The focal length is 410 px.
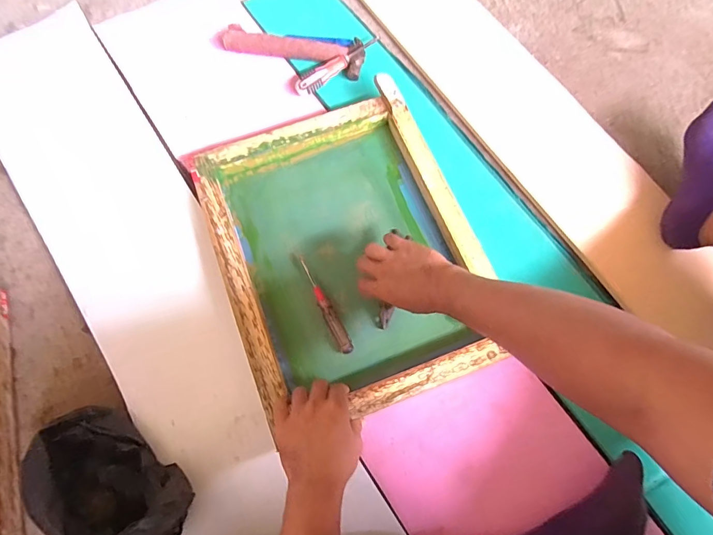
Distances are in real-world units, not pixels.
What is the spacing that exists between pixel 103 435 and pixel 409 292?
17.45 inches

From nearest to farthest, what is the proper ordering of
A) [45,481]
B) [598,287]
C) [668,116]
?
[45,481] < [598,287] < [668,116]

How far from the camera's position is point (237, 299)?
0.597 meters

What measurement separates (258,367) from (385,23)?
709 millimetres

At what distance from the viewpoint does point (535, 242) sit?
65.4 cm

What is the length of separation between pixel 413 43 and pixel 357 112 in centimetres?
25.6

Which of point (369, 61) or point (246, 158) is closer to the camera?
point (246, 158)

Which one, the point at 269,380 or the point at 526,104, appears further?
the point at 526,104

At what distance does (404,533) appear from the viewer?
0.527m

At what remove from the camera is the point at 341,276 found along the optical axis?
644mm

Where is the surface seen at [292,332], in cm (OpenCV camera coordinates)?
(-9.5, 9.6, 61.5)

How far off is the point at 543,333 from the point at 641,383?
0.087 meters

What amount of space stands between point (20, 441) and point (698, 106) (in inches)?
47.31

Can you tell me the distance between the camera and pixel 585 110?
2.411 ft

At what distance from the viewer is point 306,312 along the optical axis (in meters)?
0.622

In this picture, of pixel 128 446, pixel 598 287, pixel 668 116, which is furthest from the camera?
pixel 668 116

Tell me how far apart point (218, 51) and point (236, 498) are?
0.747 meters

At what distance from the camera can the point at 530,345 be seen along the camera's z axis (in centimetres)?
38.4

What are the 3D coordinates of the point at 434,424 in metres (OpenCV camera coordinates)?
(0.107, 0.216, 0.571)

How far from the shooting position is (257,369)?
1.860 feet

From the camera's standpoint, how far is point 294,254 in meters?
0.656

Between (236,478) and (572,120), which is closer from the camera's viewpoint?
(236,478)

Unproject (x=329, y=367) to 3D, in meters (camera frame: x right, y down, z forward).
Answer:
(-0.039, 0.142, 0.591)
